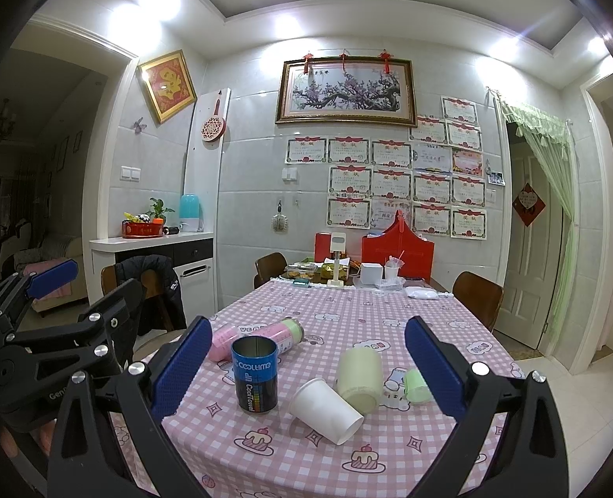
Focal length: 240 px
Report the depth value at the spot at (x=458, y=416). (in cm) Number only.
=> 5.8
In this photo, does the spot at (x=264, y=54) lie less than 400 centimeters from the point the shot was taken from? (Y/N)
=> Y.
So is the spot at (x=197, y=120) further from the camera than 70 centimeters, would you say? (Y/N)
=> Y.
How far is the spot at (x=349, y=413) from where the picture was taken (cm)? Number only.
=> 25.5
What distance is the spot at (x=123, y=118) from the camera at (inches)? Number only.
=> 40.5
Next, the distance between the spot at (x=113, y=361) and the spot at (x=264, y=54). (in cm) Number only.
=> 221.0
